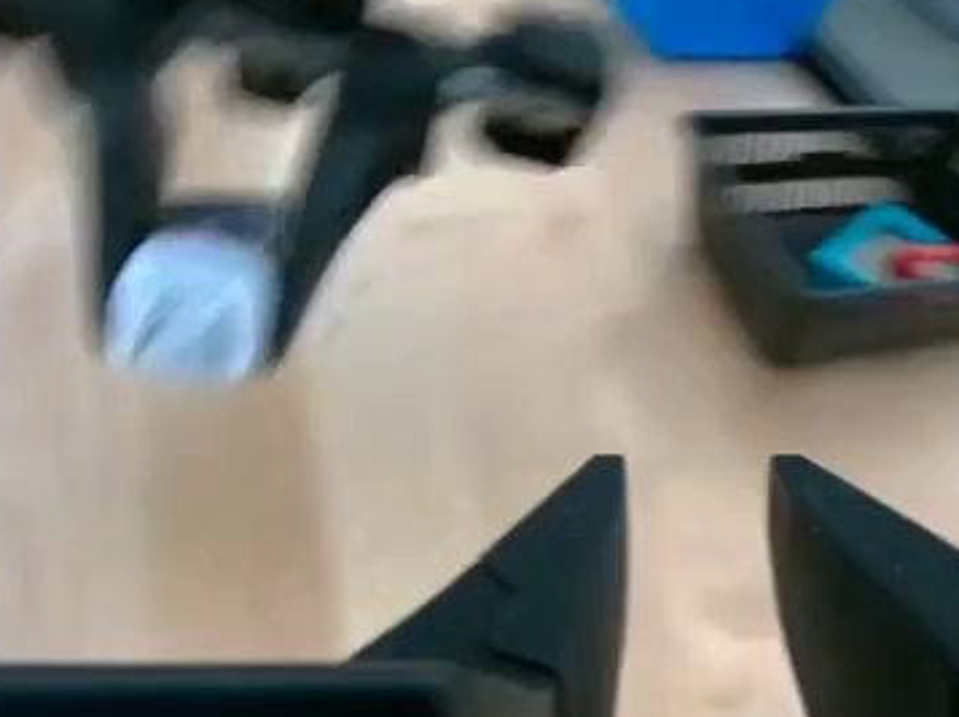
Q: How far to the left or right of where the gripper is pointing is the black basket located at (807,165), in centimeters? A rough figure will do.
A: 8 right
Q: find the forward offset of the black basket from the fingertips along the gripper's axis
I need it in centimeters. A rough figure will do. Leave out the unit.
A: 29
